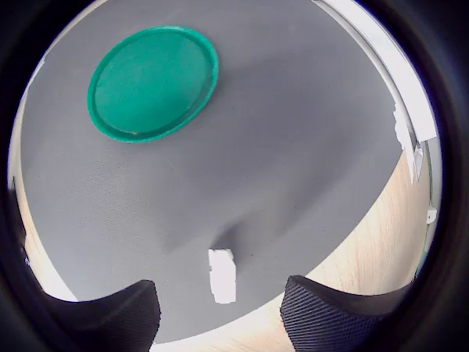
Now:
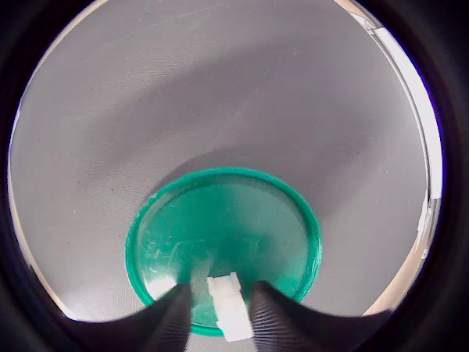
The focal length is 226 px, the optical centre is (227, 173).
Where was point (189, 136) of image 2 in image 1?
[145, 24]
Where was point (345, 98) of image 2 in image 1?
[242, 6]
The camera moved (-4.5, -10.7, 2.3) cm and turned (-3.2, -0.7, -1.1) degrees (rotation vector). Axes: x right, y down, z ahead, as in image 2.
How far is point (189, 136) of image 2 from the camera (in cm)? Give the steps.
Match in image 1: (145, 24)
Lens distortion: too large to triangulate
Depth ≈ 8.2 cm
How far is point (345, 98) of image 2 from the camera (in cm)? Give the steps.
Match in image 1: (242, 6)
Lens distortion: too large to triangulate
Depth ≈ 9.2 cm
